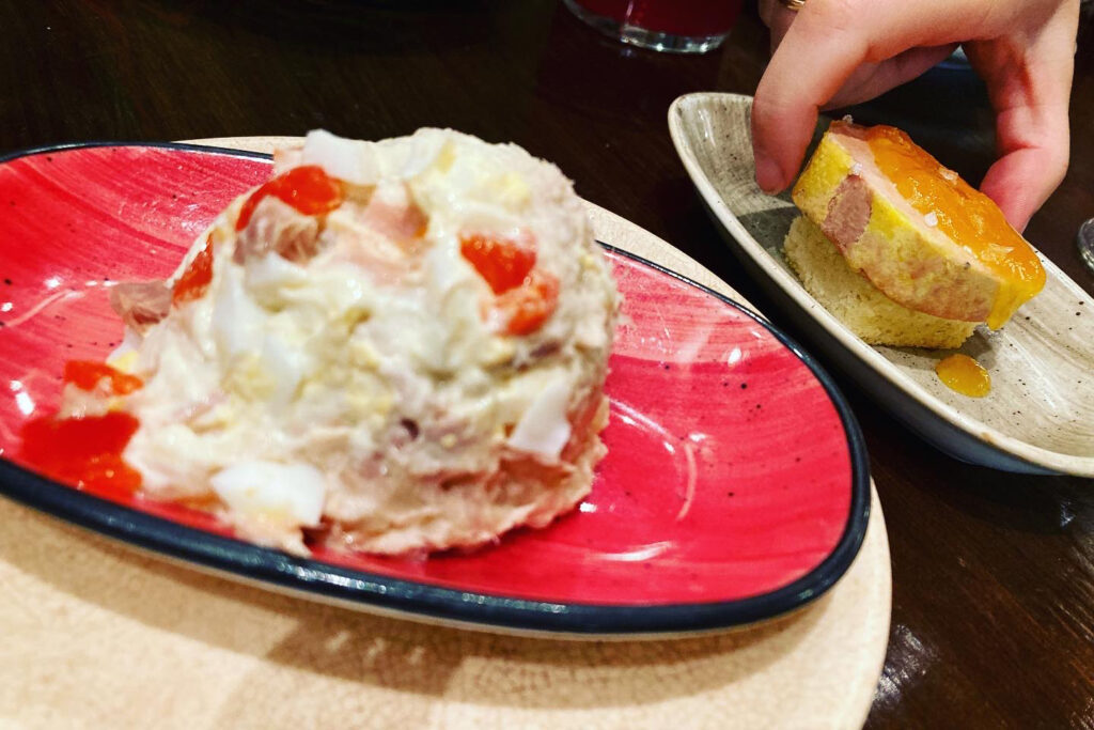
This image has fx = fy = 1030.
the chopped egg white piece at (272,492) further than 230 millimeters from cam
Nope.
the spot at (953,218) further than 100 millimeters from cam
Yep.
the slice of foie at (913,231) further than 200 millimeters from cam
Yep.
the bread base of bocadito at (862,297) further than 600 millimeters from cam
Nope.
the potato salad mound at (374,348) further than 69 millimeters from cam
Yep.
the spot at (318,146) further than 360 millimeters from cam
Nope.
